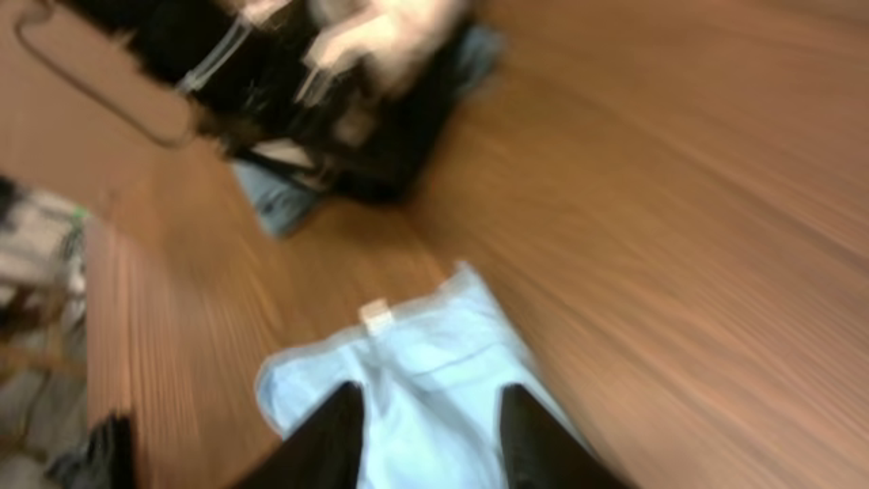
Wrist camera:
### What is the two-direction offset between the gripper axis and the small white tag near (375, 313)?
Left: 5.2 cm / down: 15.4 cm.

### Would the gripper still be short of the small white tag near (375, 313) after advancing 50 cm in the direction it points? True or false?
False.

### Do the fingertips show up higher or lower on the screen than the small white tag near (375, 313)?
Lower.

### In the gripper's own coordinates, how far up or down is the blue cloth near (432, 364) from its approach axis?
Down: 14.5 cm.

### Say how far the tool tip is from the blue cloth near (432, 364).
About 23.6 cm.

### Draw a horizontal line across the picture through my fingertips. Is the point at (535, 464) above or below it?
Below.

